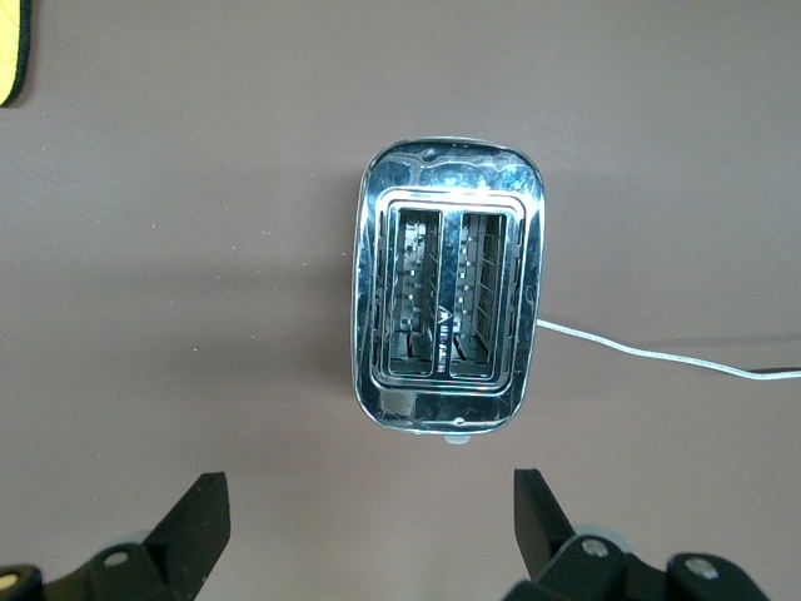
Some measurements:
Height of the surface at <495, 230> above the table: 16.7 cm
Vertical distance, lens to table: 57.5 cm
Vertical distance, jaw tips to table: 42.4 cm
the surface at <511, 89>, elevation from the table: 0.0 cm
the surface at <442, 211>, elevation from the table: 18.1 cm
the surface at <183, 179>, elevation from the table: 0.0 cm
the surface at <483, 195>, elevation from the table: 18.2 cm
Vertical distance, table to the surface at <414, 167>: 18.1 cm
